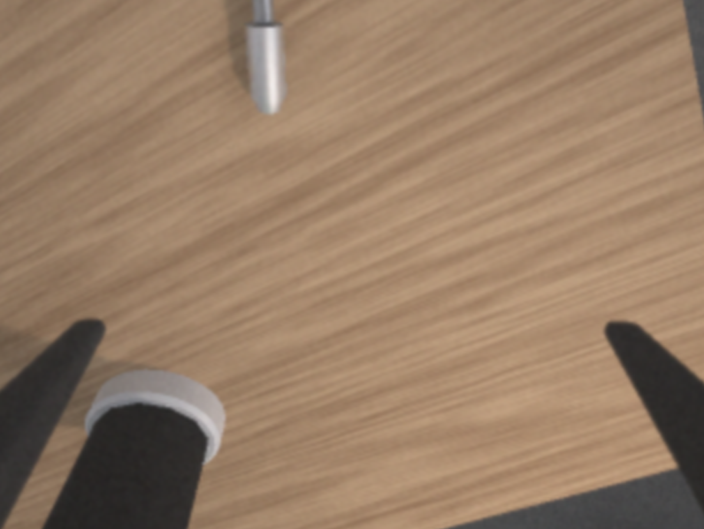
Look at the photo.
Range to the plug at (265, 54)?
about 17.5 cm
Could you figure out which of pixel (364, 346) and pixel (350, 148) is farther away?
pixel (364, 346)
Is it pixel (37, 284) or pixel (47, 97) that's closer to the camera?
pixel (47, 97)
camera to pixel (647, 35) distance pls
about 19.0 cm
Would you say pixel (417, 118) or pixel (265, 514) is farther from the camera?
pixel (265, 514)
